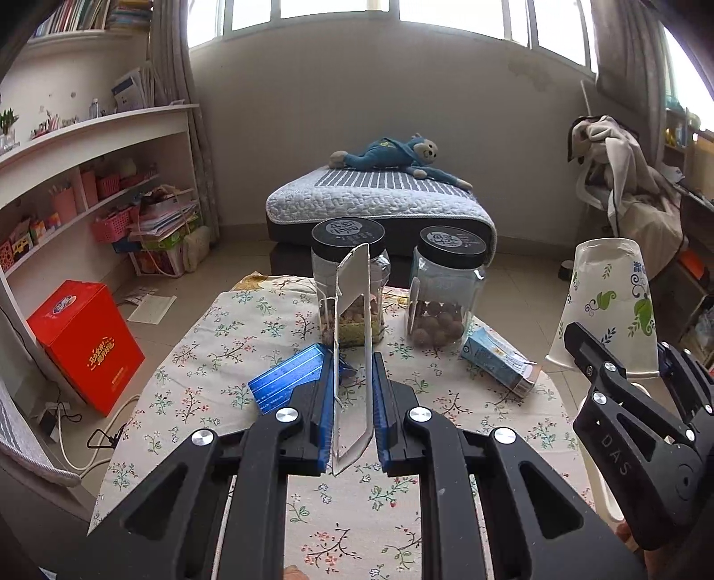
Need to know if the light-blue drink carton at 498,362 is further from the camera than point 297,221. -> nope
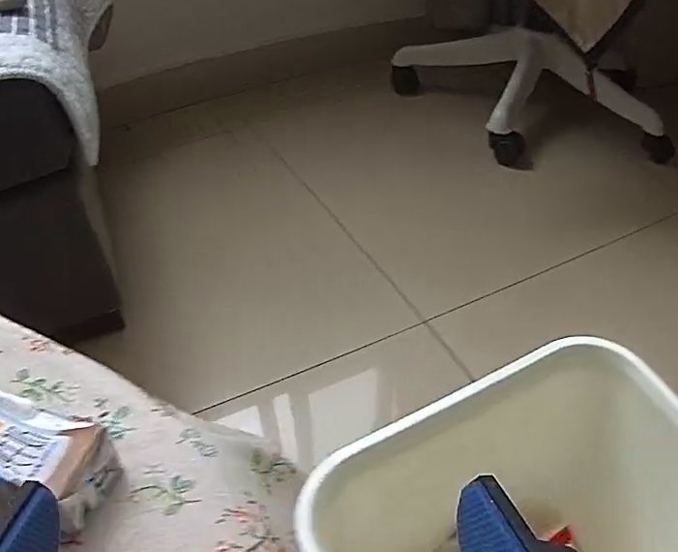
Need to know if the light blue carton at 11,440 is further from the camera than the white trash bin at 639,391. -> nope
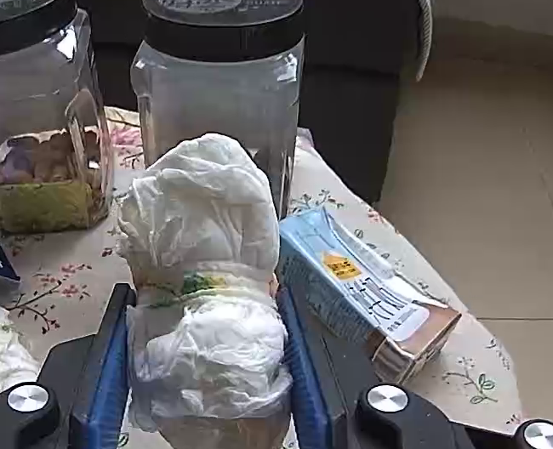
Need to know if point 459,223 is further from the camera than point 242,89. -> yep
